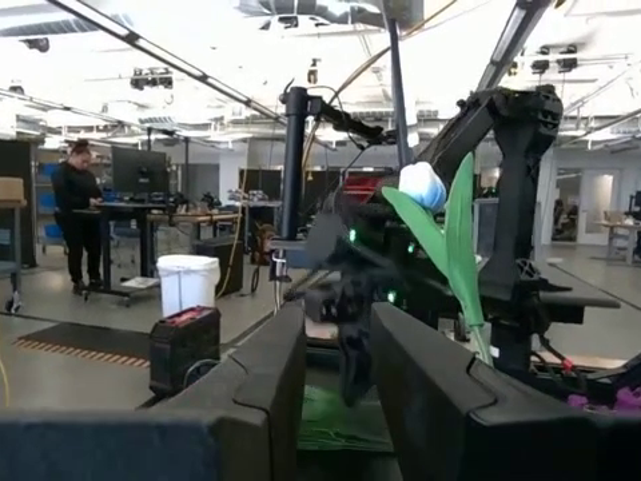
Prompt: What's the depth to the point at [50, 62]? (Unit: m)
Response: Approximately 4.778 m

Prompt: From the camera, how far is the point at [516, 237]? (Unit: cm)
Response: Approximately 59.6 cm

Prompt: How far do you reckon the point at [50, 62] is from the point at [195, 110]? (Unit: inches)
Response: Approximately 66.3 in

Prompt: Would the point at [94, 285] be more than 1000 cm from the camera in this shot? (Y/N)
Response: N

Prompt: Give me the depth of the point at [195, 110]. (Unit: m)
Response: Approximately 5.330 m

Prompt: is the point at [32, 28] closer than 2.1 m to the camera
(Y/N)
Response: N

